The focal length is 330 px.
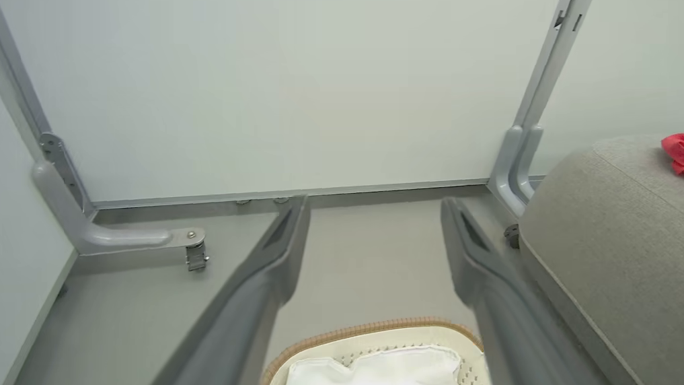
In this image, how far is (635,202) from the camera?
439mm

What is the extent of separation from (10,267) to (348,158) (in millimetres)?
612

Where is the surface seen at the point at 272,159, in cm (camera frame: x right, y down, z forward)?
(-15.4, -7.4, 75.3)

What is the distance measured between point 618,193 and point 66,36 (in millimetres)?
924

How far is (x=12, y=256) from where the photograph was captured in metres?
0.470

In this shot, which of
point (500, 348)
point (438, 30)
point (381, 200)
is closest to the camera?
point (500, 348)

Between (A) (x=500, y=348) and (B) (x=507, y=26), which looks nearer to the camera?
(A) (x=500, y=348)

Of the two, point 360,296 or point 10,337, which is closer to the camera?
point 10,337

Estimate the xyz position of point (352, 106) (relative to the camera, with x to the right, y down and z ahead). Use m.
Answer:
(0.024, -0.185, 0.712)

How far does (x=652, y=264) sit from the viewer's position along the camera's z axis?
0.399 metres

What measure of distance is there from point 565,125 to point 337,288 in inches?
28.94

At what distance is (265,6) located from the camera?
58.2 centimetres

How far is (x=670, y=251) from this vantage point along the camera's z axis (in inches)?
15.05

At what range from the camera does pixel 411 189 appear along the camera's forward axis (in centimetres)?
96.2

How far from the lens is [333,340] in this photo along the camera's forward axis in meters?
0.435

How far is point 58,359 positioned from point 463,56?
0.940 m

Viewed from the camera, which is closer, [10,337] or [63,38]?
[10,337]

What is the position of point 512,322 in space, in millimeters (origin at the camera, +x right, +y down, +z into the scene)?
(39, 29, 69)

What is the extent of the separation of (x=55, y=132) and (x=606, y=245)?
0.995 m

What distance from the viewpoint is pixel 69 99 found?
0.616 metres

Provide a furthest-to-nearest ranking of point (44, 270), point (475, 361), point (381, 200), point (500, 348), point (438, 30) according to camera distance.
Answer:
point (381, 200) > point (438, 30) > point (44, 270) > point (475, 361) > point (500, 348)

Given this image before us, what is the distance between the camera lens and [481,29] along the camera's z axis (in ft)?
2.164

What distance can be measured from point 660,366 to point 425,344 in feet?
1.053
